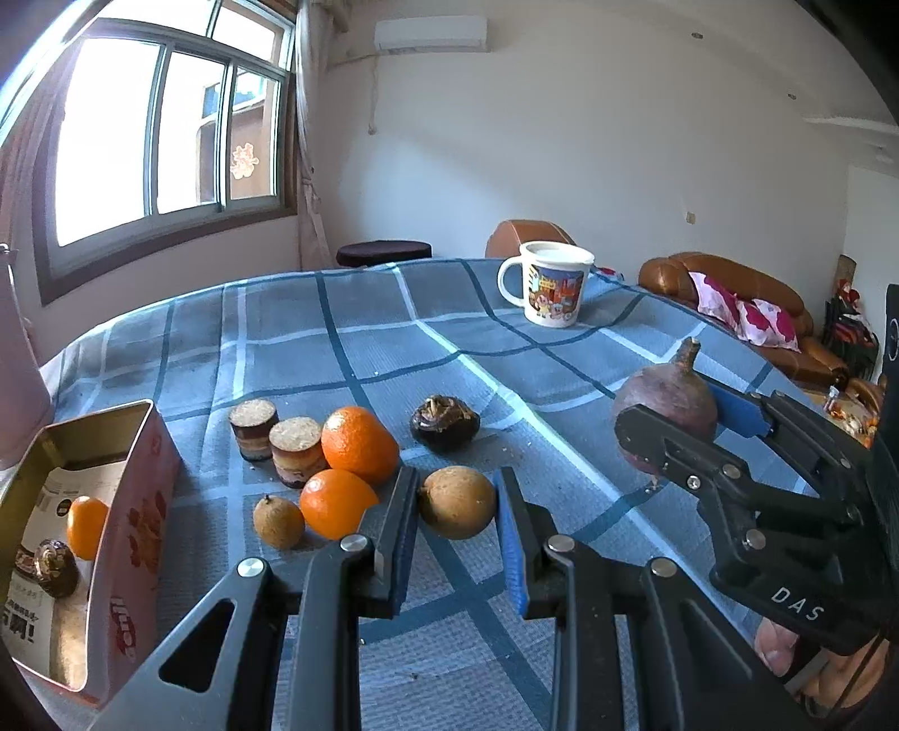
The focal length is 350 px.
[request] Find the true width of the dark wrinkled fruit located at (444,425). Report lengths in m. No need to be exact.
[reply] 0.04
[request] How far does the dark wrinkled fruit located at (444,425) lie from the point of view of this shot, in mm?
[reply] 214
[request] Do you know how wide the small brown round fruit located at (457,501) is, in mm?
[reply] 24
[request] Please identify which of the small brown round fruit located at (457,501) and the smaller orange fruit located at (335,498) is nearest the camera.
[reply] small brown round fruit
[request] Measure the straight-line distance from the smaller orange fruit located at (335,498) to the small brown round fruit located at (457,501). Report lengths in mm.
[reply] 76
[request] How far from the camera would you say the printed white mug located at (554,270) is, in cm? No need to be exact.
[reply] 39
